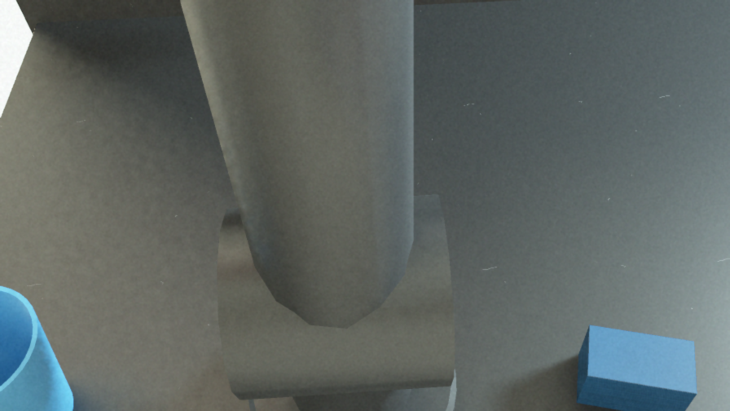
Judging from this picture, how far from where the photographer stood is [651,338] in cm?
52.4

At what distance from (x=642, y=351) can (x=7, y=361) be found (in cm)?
44.7

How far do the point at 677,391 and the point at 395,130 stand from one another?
1.025 ft

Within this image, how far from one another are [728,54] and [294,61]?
638 millimetres

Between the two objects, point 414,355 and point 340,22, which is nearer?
point 340,22

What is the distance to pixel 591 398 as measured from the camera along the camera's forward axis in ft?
1.752

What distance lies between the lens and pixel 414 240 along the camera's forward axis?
39.6 centimetres

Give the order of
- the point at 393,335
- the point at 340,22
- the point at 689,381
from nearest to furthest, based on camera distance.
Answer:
the point at 340,22
the point at 393,335
the point at 689,381

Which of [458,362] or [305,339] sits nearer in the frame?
[305,339]

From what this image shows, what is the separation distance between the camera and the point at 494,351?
57.2 cm

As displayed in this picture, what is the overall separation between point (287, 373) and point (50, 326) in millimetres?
290

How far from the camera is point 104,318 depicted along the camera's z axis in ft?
1.987

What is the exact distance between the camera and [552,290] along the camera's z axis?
601 mm

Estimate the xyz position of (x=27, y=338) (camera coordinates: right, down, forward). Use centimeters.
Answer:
(-23.7, 9.3, 54.0)

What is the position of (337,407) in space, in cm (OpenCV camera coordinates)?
(-1.6, 12.2, 46.5)

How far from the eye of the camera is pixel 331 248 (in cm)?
33.5

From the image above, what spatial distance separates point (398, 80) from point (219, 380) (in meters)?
0.353

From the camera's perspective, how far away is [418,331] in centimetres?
38.9

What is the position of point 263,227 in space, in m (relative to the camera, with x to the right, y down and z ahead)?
(-0.044, 0.010, 0.337)

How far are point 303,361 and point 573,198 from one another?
0.346 meters

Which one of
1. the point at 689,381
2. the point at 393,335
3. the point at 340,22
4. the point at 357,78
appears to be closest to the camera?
the point at 340,22

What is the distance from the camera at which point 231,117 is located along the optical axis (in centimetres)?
28.7
